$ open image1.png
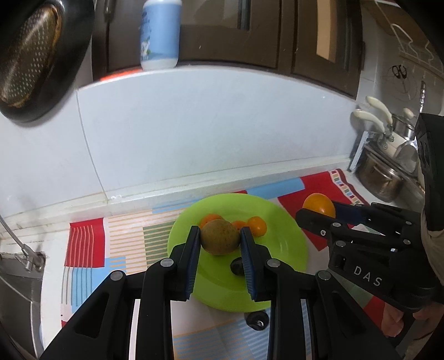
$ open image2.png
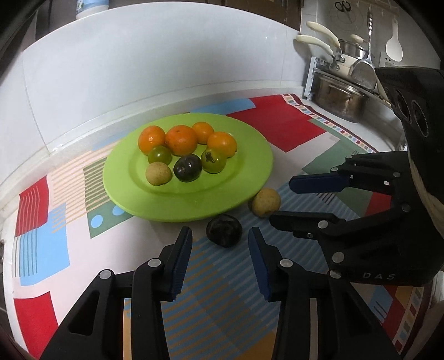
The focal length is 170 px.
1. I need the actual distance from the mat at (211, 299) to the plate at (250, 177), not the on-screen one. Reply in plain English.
Roughly 4.9 inches.
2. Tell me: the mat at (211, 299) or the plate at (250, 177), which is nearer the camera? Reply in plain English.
The mat is closer.
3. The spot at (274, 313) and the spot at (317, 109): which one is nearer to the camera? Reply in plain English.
Pretty sure it's the spot at (274, 313).
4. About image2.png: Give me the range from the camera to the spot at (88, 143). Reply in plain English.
Depth: 8.3 inches.
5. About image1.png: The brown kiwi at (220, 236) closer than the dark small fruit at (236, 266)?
yes
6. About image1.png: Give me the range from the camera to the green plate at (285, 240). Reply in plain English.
The depth is 10.2 inches.
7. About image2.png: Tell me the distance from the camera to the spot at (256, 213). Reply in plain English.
About 6.0 inches.
